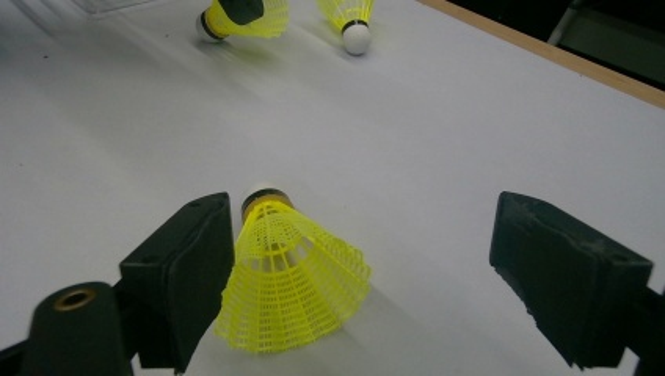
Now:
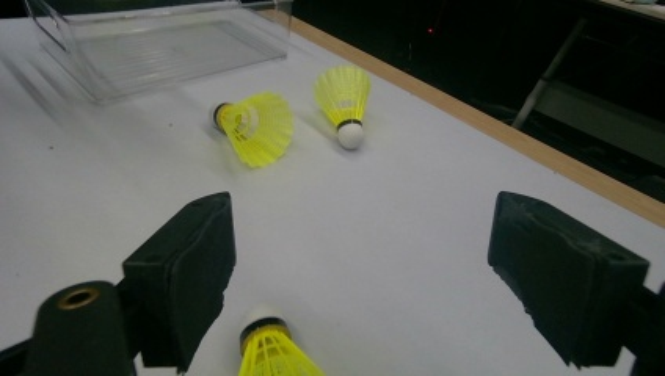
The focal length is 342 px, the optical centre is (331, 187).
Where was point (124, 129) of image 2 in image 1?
[119, 40]
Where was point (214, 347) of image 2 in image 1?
hidden
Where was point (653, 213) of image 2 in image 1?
out of view
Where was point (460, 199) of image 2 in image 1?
[475, 100]
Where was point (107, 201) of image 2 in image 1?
[105, 103]
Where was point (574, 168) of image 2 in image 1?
[604, 74]
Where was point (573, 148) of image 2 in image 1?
hidden
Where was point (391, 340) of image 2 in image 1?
[399, 223]
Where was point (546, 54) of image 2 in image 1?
out of view
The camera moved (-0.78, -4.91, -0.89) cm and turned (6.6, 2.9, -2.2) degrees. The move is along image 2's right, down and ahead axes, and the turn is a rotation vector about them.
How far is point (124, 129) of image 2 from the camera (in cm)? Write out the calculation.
Match in image 1: (119, 40)
Lens distortion: small
With the camera's turn undone = (119, 40) rotated by (-6.6, -2.9, 2.2) degrees = (109, 73)
Parallax in y = 73 - 129 = -56 px
Pixels from centre = 73 - 187 = -114 px
Depth = (focal length · move down - pixels from centre · move ahead) / parallax = (342 · (-4.91) - (-114) · (-0.89)) / (-56) = (-1679.22 - 101.46) / (-56) = -1780.68 / (-56) = 31.8 cm
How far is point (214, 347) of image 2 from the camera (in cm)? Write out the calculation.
Match in image 1: hidden, so can't triangulate
Depth by eye ≈ 19.1 cm
